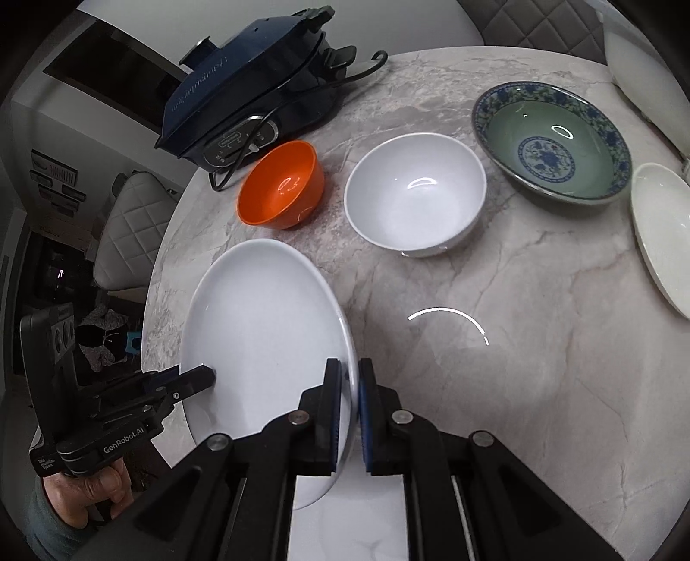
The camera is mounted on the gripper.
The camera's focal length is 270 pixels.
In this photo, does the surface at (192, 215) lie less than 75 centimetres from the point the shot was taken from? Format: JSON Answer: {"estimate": true}
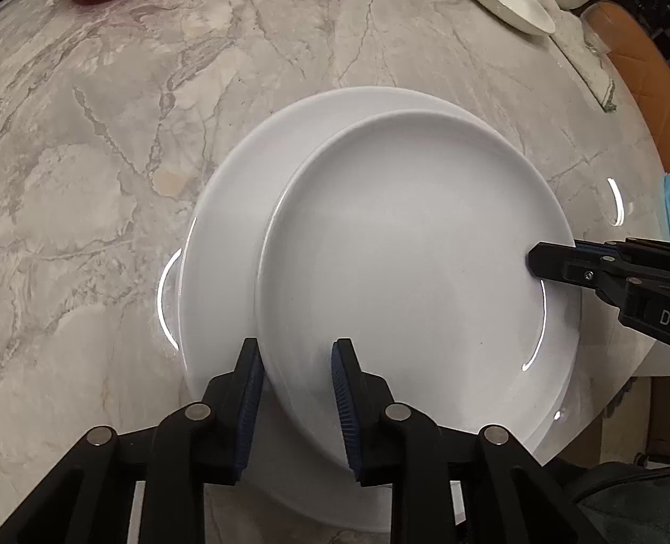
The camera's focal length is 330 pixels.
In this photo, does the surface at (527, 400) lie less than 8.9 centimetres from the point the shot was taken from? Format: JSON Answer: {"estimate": false}
